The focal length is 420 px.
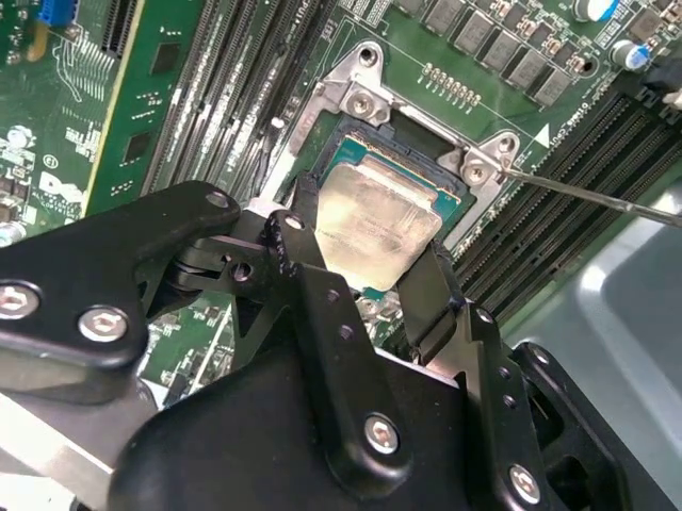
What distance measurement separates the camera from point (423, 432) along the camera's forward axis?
75 mm

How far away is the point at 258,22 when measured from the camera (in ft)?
0.410

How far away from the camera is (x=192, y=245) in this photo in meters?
0.096

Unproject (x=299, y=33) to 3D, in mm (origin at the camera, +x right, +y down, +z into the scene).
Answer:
(-12, -67, 127)

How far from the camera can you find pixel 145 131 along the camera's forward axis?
0.431 feet

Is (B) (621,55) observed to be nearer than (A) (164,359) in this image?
Yes

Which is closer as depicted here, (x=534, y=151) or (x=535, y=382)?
(x=535, y=382)

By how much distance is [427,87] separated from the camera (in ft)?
0.444

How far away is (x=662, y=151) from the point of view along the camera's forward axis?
5.60 inches

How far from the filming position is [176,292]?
0.097 m

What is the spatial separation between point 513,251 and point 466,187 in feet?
0.117

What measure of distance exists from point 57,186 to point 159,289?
9.8 centimetres

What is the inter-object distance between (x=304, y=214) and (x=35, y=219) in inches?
4.65

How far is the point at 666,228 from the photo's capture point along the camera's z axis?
0.154m

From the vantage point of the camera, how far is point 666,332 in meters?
0.137

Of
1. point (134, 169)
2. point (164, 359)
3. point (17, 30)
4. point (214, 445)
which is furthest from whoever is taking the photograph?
point (164, 359)

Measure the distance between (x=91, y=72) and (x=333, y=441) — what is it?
0.457 ft

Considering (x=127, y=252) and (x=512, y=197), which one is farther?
(x=512, y=197)

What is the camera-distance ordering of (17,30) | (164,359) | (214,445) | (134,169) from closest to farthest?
(214,445), (17,30), (134,169), (164,359)

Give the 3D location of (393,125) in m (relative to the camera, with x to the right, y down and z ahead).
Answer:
(0.018, -0.043, 0.142)

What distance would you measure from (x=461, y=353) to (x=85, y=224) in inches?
3.41

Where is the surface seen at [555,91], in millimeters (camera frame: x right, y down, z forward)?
(67, -50, 130)

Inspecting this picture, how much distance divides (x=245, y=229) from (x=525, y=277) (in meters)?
0.121
